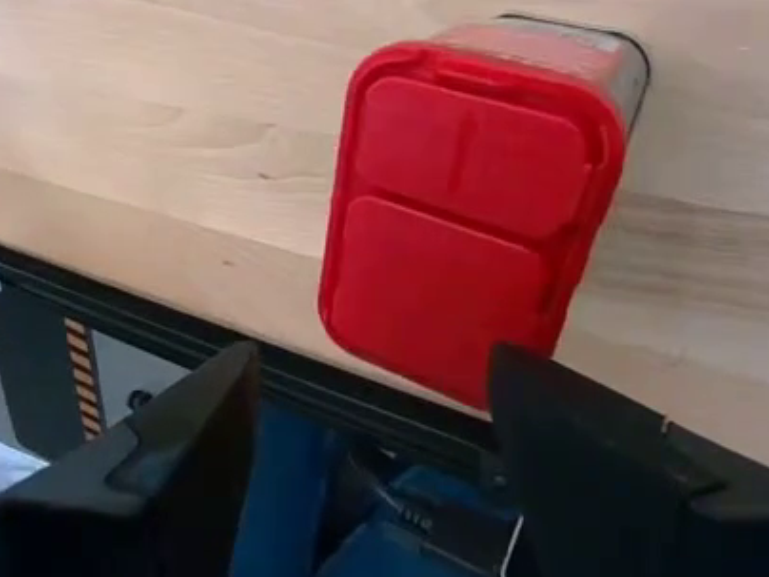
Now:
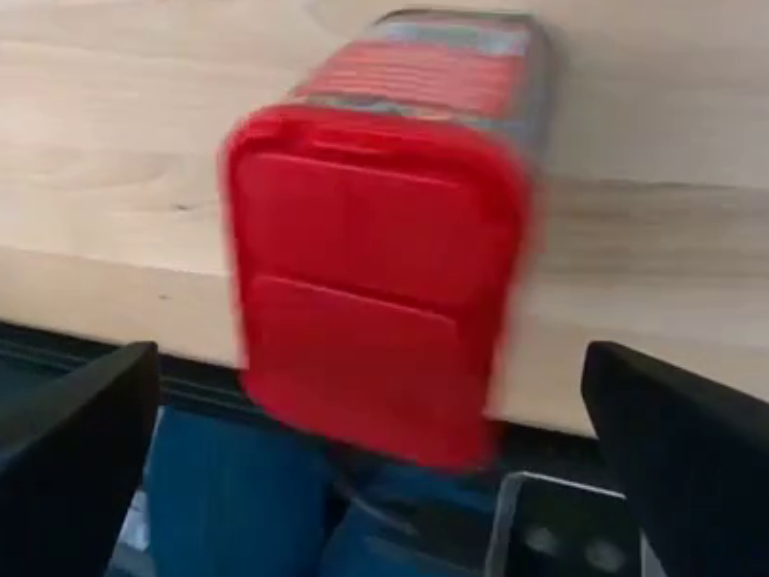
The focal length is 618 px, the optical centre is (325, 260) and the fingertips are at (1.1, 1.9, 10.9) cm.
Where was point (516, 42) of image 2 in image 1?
[616, 45]
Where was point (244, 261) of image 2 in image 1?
[348, 182]
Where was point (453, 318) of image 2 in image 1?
[538, 253]
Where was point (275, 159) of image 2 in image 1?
[402, 82]
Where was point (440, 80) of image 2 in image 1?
[553, 52]
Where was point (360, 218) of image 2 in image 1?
[470, 145]
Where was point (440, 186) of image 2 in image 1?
[552, 121]
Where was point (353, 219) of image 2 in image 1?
[462, 146]
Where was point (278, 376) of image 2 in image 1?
[355, 298]
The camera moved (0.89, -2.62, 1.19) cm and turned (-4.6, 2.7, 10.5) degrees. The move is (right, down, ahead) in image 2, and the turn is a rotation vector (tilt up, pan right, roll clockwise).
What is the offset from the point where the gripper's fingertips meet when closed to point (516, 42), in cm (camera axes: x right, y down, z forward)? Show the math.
In image 1: (616, 45)
Lens distortion: small
With the camera's turn undone = (616, 45) rotated by (4.6, -2.7, -10.5) degrees = (542, -56)
Disparity in y = -56 - 42 = -98 px
Pixels from centre = -56 - 260 = -316 px
Depth = (focal length × move down - pixels from centre × move ahead) / disparity = (618 × (-2.62) - (-316) × 1.19) / (-98) = (-1619.16 - (-376.04)) / (-98) = -1243.12 / (-98) = 12.7 cm
Right of the camera = (x - centre x) × depth / focal length = (516 - 325) × 12.7 / 618 = 3.9 cm
Down from the camera = (y - centre y) × depth / focal length = (42 - 260) × 12.7 / 618 = -4.5 cm
Offset = (right, down, depth) - fingertips = (3.9, -4.5, 12.7) - (1.1, 1.9, 10.9) = (2.8, -6.4, 1.8) cm
Would closing now pinch that exact spot? no
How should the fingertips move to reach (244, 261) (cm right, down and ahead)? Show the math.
In image 1: (348, 182)
Lens distortion: small
With the camera's turn undone = (348, 182) rotated by (4.6, -2.7, -10.5) degrees = (300, 131)
Disparity in y = 131 - 261 = -130 px
Pixels from centre = 131 - 260 = -129 px
Depth = (focal length × move down - pixels from centre × move ahead) / disparity = (618 × (-2.62) - (-129) × 1.19) / (-130) = (-1619.16 - (-153.51)) / (-130) = -1465.65 / (-130) = 11.3 cm
Right of the camera = (x - centre x) × depth / focal length = (244 - 325) × 11.3 / 618 = -1.5 cm
Down from the camera = (y - centre y) × depth / focal length = (261 - 260) × 11.3 / 618 = 0.0 cm
Offset = (right, down, depth) - fingertips = (-1.5, 0.0, 11.3) - (1.1, 1.9, 10.9) = (-2.6, -1.9, 0.4) cm
Would closing now pinch that exact spot? maybe
